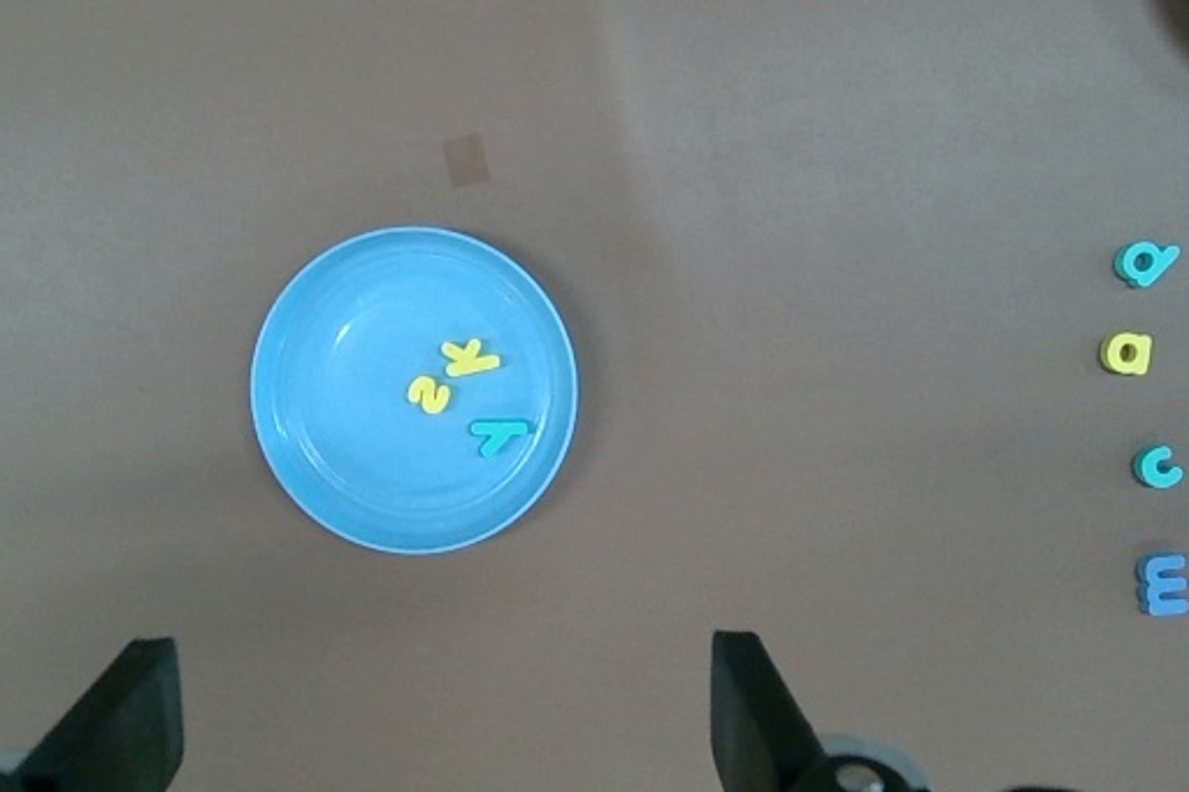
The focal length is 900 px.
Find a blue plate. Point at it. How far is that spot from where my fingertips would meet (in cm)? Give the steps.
Where the fingertips would meet: pixel (450, 652), depth ≈ 16.4 cm
Blue plate: pixel (414, 458), depth ≈ 56.2 cm
Ahead = object depth - fingertip depth = 56.2 - 16.4 = 39.8 cm
Right of the fingertips ≈ -4.7 cm
Down from the fingertips ≈ 2.9 cm
Total distance = √(ahead² + right² + down²) = √(39.8² + (-4.7)² + 2.9²) = 40.2 cm
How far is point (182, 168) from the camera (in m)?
0.57
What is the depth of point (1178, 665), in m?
0.55
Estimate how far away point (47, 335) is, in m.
0.58
